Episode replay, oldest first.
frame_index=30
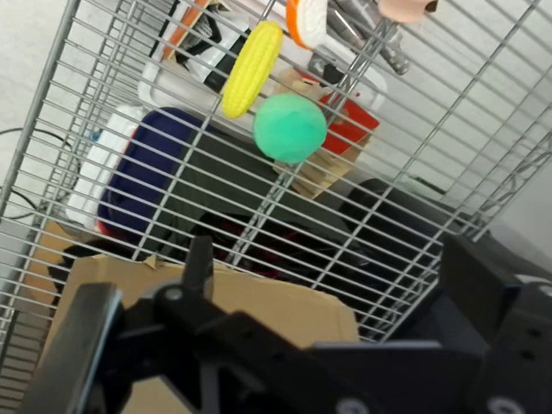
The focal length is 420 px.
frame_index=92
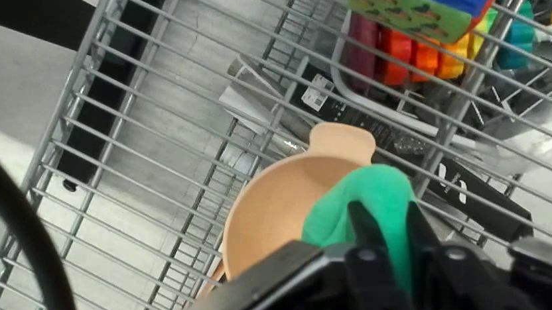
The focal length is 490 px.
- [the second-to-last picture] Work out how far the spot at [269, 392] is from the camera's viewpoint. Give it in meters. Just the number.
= 0.077
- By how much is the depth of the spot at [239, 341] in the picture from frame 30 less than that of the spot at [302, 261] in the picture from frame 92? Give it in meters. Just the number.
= 0.032
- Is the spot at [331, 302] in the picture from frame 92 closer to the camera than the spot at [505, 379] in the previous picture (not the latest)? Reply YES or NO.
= NO
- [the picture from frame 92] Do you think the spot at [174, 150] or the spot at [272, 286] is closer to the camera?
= spot at [272, 286]
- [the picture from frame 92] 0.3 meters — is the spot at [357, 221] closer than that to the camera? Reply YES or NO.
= YES
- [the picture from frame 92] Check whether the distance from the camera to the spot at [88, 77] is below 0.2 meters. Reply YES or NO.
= NO
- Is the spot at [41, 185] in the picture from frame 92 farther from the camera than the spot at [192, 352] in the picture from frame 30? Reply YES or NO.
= YES
